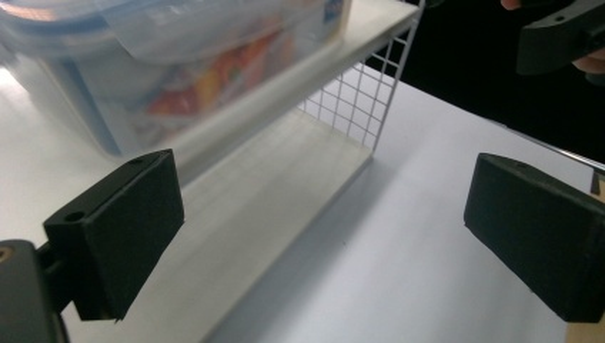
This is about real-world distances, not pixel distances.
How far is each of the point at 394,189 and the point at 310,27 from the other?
0.262 m

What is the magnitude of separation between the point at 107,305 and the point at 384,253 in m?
0.309

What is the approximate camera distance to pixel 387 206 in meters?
0.378

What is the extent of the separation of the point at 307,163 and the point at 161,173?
0.317 meters

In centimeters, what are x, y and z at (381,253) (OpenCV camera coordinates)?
(8.6, 8.9, 33.6)

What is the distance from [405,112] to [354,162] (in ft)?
0.538

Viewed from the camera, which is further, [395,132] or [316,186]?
[395,132]

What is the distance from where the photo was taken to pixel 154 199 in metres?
0.078

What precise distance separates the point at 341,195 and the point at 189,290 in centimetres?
19.9

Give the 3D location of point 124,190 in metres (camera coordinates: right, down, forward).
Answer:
(-0.039, 0.004, 0.068)

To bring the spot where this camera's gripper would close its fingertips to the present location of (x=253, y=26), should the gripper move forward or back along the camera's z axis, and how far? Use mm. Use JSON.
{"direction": "forward", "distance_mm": 32}

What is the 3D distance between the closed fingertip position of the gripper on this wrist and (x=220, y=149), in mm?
70

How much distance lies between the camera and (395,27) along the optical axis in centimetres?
26.0

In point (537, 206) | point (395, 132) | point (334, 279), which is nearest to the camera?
point (537, 206)

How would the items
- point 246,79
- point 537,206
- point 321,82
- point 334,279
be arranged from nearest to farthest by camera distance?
1. point 537,206
2. point 246,79
3. point 321,82
4. point 334,279

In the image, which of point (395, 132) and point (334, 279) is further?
point (395, 132)

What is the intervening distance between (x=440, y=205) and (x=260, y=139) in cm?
24.5

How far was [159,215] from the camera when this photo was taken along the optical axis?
0.080m

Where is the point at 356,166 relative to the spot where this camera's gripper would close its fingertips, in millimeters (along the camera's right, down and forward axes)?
(58, -9, 284)

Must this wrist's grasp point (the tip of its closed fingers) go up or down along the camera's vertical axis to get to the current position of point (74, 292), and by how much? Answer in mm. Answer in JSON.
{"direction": "down", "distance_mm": 22}

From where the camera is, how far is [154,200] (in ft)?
0.256

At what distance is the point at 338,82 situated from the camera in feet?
1.791

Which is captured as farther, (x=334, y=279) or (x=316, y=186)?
(x=316, y=186)

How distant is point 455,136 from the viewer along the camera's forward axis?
18.47 inches

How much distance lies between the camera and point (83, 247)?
58 mm

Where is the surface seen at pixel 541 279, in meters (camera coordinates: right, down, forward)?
(0.054, 0.024, 0.070)

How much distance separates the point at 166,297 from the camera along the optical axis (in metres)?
0.279
